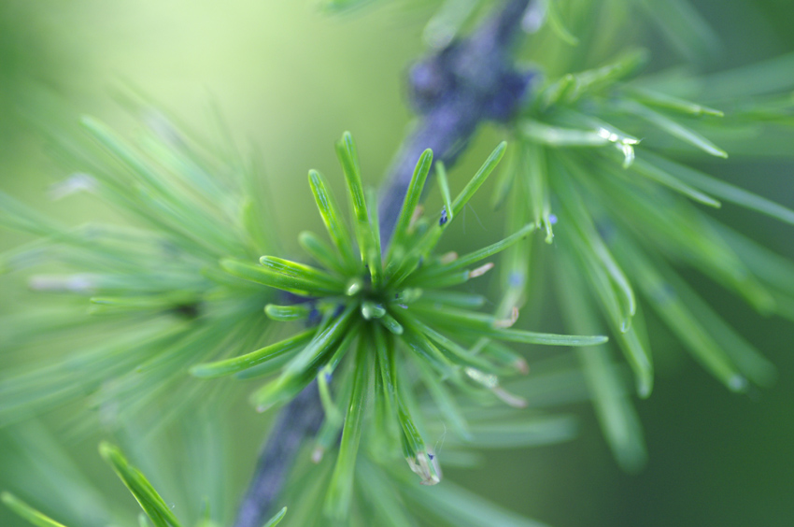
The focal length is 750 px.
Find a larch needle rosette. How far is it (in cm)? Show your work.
Location: (385, 312)
Edge pixels: (259, 407), (533, 225)
Apparent size = sqrt((533 - 259)**2 + (407 - 225)**2) = 329 px
Physical size ~ 3.0 cm
Depth = focal length * physical size / apparent size = 750 * 3.0 / 329 = 6.8 cm
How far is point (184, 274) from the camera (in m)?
0.091
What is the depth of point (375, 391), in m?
0.069
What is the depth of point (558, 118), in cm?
9.2
